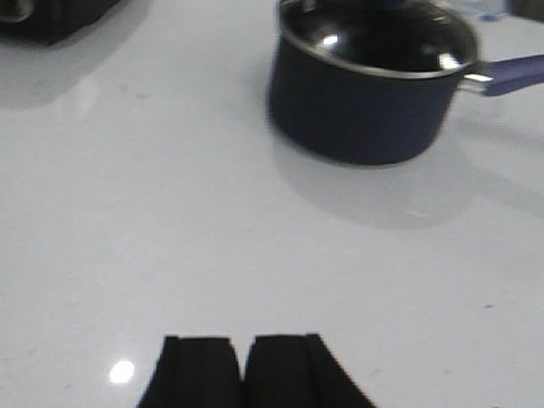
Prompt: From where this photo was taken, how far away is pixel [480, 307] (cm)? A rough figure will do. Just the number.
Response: 43

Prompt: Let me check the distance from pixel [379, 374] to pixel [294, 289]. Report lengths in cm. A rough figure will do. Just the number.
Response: 8

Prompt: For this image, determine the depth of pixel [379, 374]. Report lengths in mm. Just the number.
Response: 372

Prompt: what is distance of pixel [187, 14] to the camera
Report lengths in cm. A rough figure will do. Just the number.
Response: 71

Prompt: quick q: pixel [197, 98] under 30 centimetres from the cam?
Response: No

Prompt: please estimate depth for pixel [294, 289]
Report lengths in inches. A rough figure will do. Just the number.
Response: 16

